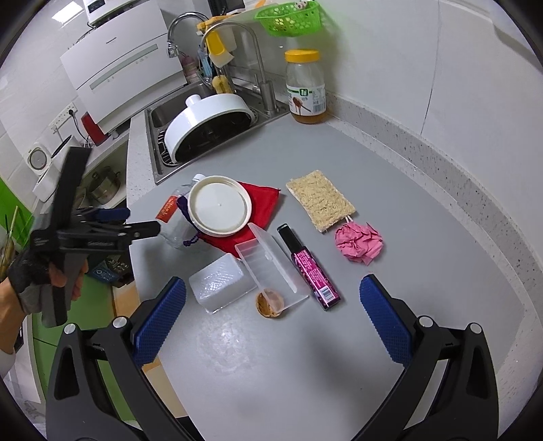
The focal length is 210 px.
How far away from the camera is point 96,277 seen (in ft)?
3.38

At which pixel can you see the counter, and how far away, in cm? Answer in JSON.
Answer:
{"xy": [424, 210], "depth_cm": 27.5}

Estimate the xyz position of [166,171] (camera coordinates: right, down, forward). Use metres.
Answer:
(-0.259, -0.119, 0.457)

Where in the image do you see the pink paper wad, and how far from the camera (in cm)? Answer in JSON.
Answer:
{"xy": [359, 243], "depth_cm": 24.4}

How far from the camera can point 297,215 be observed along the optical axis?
0.31m

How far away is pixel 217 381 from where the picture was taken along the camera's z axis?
0.20 metres

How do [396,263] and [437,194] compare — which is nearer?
[396,263]

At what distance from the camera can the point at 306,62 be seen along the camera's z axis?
0.33 m

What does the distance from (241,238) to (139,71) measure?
1.04 metres

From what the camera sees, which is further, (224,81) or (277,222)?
(224,81)

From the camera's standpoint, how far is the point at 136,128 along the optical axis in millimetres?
705

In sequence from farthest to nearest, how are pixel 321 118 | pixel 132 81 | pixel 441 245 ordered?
pixel 132 81
pixel 321 118
pixel 441 245

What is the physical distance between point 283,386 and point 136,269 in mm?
299

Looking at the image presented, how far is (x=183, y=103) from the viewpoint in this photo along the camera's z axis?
89.6 centimetres

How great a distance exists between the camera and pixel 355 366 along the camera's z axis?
0.18 metres

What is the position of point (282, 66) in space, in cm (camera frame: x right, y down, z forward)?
(3.2, -45.9, 50.2)

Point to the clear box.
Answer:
(272,268)

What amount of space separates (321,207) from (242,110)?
28.3cm

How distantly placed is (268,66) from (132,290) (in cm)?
156.8

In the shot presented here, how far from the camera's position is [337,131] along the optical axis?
41.9 centimetres
